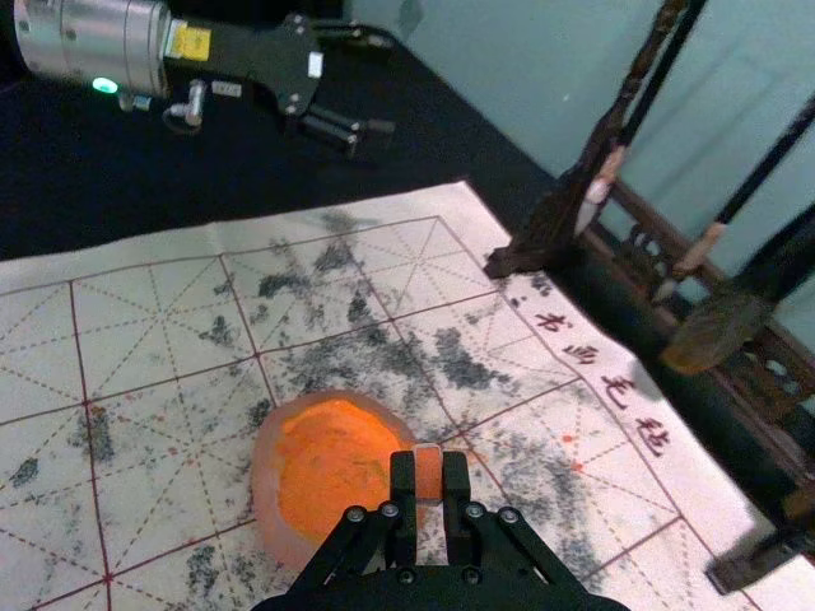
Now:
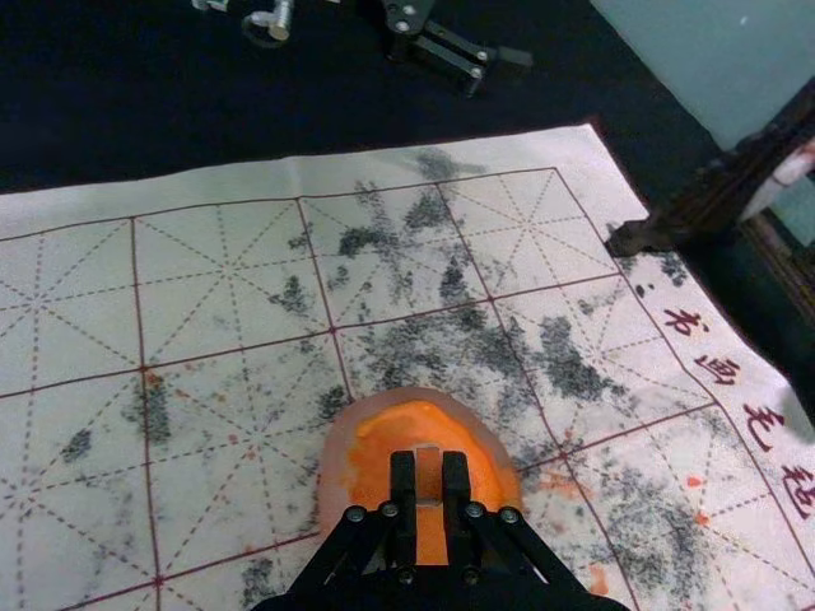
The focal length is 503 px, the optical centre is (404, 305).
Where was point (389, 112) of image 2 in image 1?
[295, 183]
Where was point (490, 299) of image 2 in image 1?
[391, 320]
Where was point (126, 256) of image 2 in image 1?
[66, 312]
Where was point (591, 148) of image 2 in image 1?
[467, 199]
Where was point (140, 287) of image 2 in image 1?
[80, 336]
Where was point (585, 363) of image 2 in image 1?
[474, 361]
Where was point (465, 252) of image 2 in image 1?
[367, 286]
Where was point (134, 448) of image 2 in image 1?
[80, 468]
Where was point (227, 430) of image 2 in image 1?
[167, 444]
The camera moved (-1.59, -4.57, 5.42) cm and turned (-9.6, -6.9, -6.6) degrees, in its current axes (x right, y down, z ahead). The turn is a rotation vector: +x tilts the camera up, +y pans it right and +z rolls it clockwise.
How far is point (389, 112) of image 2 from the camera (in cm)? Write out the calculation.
Same point in image 1: (295, 183)
Lens distortion: small
With the camera's turn undone = (295, 183) rotated by (9.6, 6.9, 6.6) degrees = (373, 83)
Parallax in y = 83 - 112 = -29 px
Pixels from centre = 83 - 305 = -222 px
Depth = (focal length * move down - pixels from centre * move ahead) / parallax = (503 * (-4.57) - (-222) * 5.42) / (-29) = (-2298.71 - (-1203.24)) / (-29) = -1095.47 / (-29) = 37.8 cm
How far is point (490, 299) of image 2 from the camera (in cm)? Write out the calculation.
Same point in image 1: (391, 320)
Lens distortion: small
With the camera's turn undone = (391, 320) rotated by (9.6, 6.9, 6.6) degrees = (455, 237)
Parallax in y = 237 - 299 = -62 px
Pixels from centre = 237 - 305 = -68 px
Depth = (focal length * move down - pixels from centre * move ahead) / parallax = (503 * (-4.57) - (-68) * 5.42) / (-62) = (-2298.71 - (-368.56)) / (-62) = -1930.15 / (-62) = 31.1 cm
